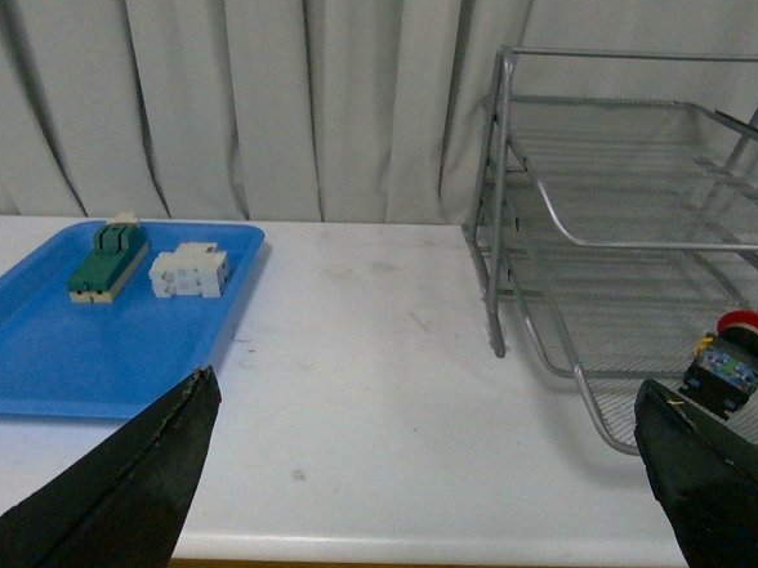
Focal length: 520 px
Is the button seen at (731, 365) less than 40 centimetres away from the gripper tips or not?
yes

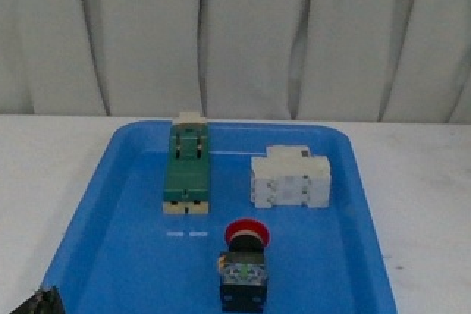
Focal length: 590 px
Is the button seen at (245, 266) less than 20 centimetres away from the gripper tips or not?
no

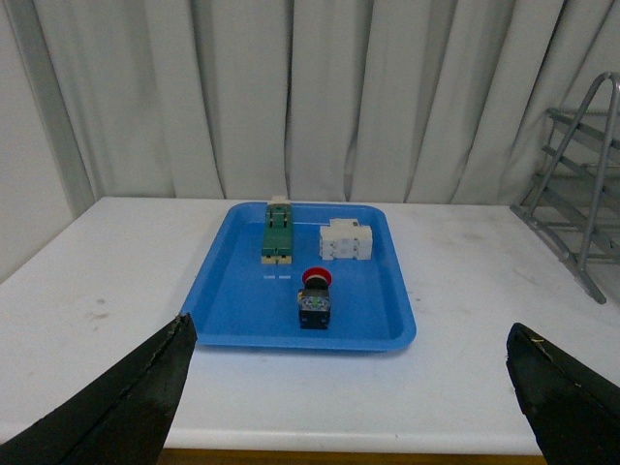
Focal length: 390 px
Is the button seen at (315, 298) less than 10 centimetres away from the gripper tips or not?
no

